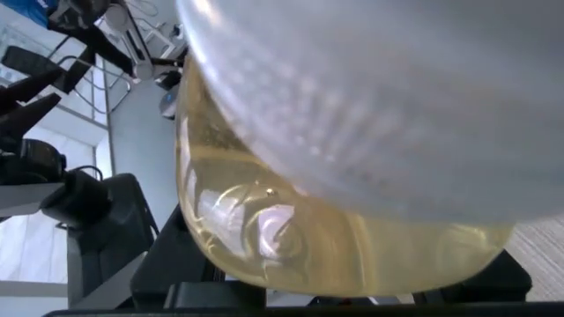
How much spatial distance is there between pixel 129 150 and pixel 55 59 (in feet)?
4.38

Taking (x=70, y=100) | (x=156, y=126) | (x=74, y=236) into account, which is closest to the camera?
(x=74, y=236)

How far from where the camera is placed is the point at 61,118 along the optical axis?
2.52 m

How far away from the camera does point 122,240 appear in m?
0.45

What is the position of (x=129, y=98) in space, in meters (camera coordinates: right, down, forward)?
(-1.462, -0.581, 2.770)

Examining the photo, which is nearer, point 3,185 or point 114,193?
point 3,185

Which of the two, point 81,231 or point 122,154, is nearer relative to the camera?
point 81,231

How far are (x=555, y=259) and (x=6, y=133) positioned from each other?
0.61 metres

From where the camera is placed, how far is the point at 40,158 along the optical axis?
40.7 centimetres

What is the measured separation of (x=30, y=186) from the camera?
0.40 m

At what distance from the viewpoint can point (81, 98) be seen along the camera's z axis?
287.6 cm

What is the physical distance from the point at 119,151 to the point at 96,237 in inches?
88.17

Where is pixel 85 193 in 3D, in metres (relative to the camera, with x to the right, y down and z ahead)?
(-0.311, 0.057, 0.452)

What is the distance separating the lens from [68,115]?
2.52 m

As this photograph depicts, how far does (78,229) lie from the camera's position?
46.9 cm

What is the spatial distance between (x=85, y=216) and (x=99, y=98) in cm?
312.0

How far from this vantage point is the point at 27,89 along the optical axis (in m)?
0.42
